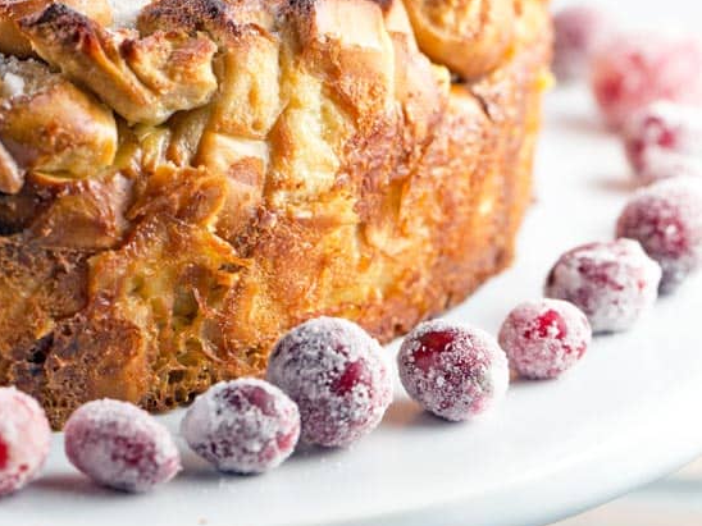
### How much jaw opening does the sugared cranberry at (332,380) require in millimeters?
17

